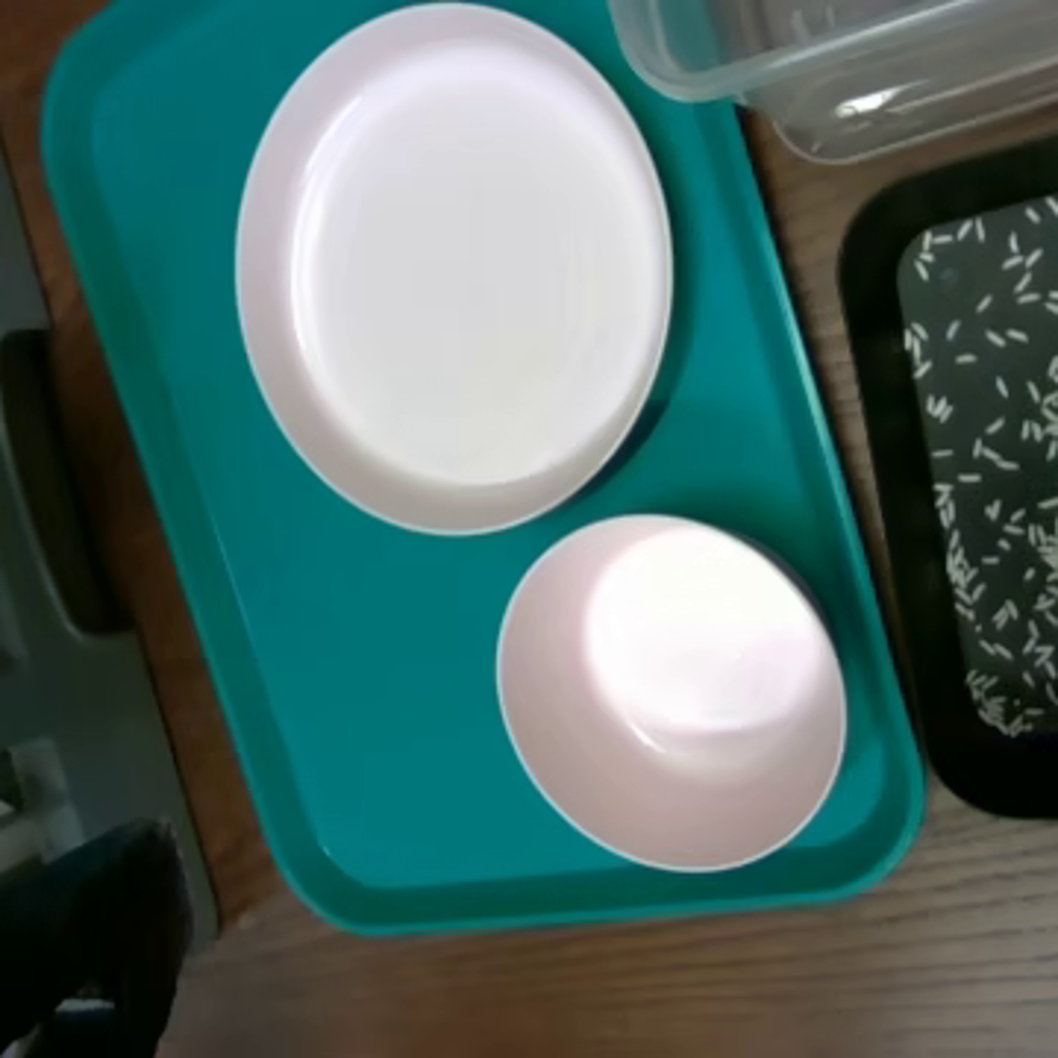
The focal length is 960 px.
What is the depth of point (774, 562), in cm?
31.2
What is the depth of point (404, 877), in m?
0.431
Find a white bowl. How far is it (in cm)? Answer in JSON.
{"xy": [668, 674], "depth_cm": 35.6}
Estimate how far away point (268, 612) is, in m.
0.435
